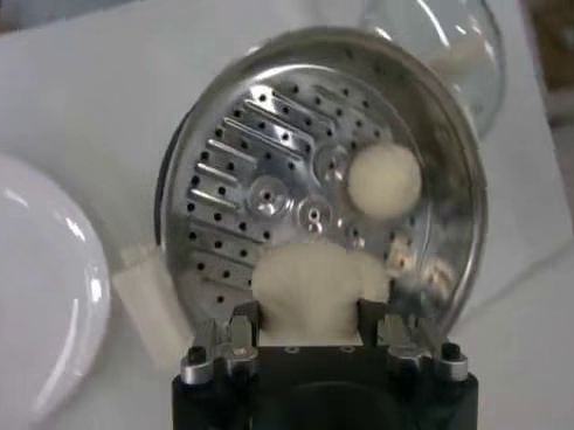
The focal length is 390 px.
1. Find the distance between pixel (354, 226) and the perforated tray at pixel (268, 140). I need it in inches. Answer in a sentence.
Pixel (354, 226) and the perforated tray at pixel (268, 140) are 4.9in apart.
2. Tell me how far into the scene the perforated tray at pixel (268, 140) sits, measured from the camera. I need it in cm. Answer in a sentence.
Relative to the camera, the perforated tray at pixel (268, 140) sits at a depth of 35.8cm.
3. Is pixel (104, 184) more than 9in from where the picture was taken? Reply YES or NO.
YES
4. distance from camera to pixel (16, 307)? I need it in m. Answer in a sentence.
The camera sees pixel (16, 307) at a depth of 0.410m.
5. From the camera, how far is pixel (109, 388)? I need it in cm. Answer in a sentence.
Relative to the camera, pixel (109, 388) sits at a depth of 44.8cm.
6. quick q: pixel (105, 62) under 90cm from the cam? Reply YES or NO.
YES
